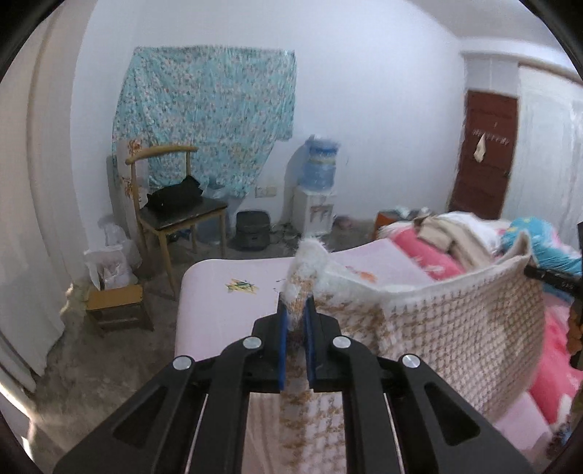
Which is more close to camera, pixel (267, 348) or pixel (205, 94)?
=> pixel (267, 348)
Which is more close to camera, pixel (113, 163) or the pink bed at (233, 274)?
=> pink bed at (233, 274)
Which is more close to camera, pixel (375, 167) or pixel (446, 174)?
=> pixel (375, 167)
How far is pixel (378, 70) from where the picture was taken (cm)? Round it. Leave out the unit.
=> 141
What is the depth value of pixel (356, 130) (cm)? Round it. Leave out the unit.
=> 163
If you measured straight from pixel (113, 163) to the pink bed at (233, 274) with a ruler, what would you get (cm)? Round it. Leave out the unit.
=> 145
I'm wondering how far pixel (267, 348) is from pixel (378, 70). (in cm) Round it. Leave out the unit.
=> 220
